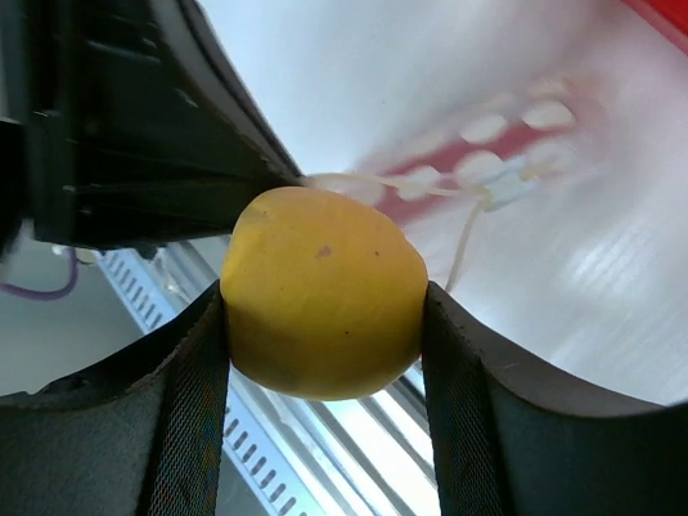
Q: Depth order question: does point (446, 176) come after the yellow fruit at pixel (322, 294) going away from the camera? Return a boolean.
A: true
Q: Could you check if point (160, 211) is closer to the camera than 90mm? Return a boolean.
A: false
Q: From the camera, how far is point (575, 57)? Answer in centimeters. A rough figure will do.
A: ~25cm
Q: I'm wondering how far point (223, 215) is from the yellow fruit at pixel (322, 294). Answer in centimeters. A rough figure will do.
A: ~5cm
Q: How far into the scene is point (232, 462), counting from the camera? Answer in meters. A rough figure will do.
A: ~0.36m
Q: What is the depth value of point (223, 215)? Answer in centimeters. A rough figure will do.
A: ~16cm
